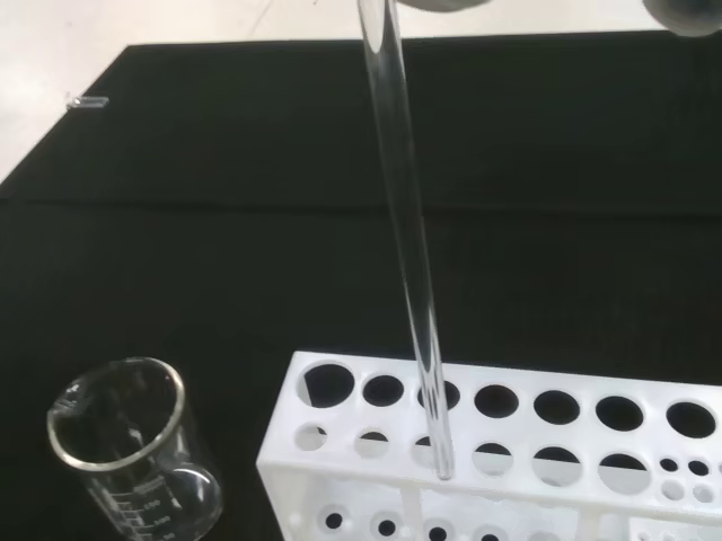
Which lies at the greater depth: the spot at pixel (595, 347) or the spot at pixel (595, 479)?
The spot at pixel (595, 347)
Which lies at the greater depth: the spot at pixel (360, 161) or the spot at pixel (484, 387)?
The spot at pixel (360, 161)
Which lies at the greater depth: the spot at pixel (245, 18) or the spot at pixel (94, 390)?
The spot at pixel (245, 18)
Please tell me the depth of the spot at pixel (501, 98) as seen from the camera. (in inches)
28.3 inches
